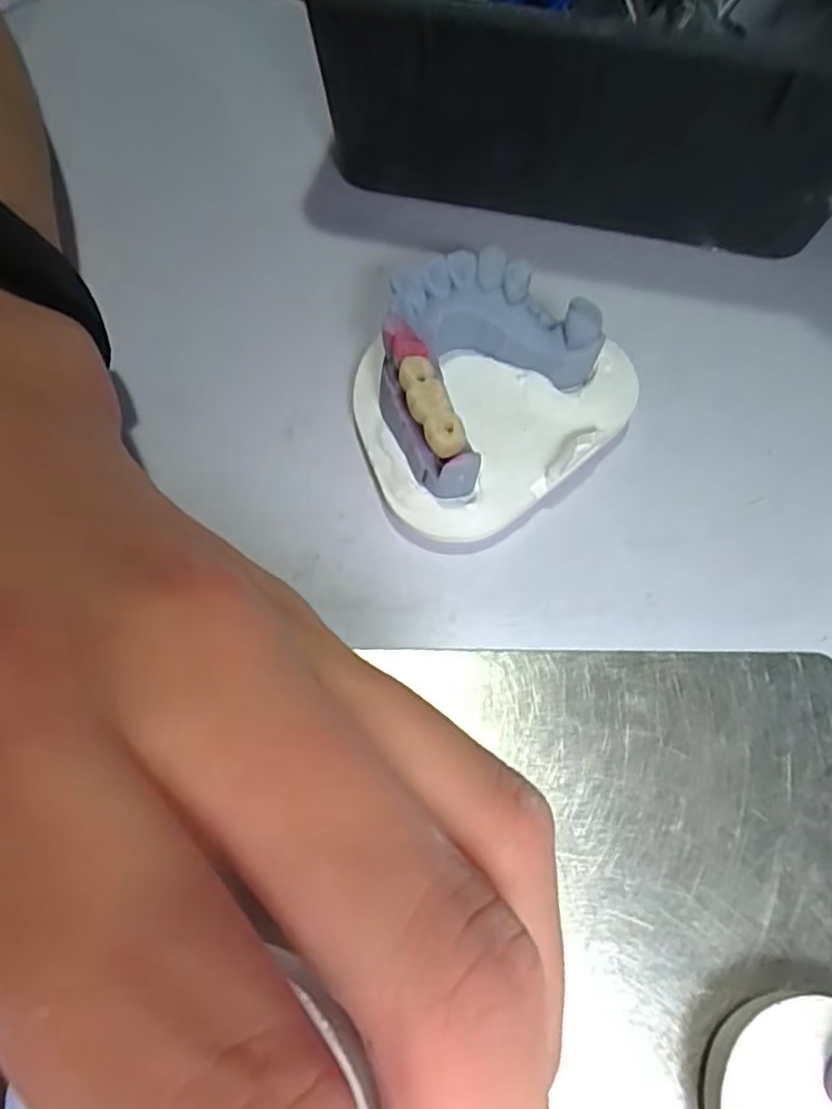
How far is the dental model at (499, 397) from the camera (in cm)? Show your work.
Endpoints: (487, 247), (487, 543)
True size ≈ 7.6 cm
Size in the image = 543 - 247 = 296 px
Focal length ≈ 650 px
Depth = focal length × true size / size in the image = 650 × 7.6 / 296 = 16.7 cm
